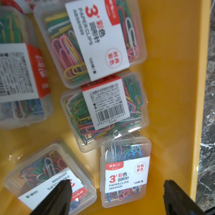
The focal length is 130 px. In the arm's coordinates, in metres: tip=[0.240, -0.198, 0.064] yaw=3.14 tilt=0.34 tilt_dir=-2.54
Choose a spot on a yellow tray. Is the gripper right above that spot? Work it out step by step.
Yellow tray: at (182, 89)
Going straight down, the gripper lands at: (109, 163)
Error right in the image: about 0.046 m
Error up in the image: about 0.065 m
Image right, in the arm's axes = (cos(yaw), sin(yaw)) = (cos(3.14), sin(3.14)) = (-1.000, 0.002)
Image up, in the arm's axes = (-sin(yaw), cos(yaw)) = (-0.002, -1.000)
Move = error right * image right + error up * image up = 0.046 * (-1.000, 0.002) + 0.065 * (-0.002, -1.000) = (-0.046, -0.065) m
Goal = tip + move = (0.240, -0.198) + (-0.046, -0.065) = (0.194, -0.263) m
Length of the move = sqrt((-0.046)^2 + (-0.065)^2) = 0.080 m
Lined up (within 0.02 m)? 0.080 >= 0.02, so no
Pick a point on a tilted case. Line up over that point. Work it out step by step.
Tilted case: at (47, 177)
Going straight down, the gripper lands at: (109, 163)
Error right in the image: about -0.053 m
Error up in the image: about -0.003 m
Image right, in the arm's axes = (cos(yaw), sin(yaw)) = (cos(3.14), sin(3.14)) = (-1.000, 0.002)
Image up, in the arm's axes = (-sin(yaw), cos(yaw)) = (-0.002, -1.000)
Move = error right * image right + error up * image up = -0.053 * (-1.000, 0.002) + (-0.003) * (-0.002, -1.000) = (0.053, 0.003) m
Goal = tip + move = (0.240, -0.198) + (0.053, 0.003) = (0.293, -0.195) m
Length of the move = sqrt(0.053^2 + 0.003^2) = 0.053 m
Lined up already (within 0.02 m)? 0.053 >= 0.02, so no
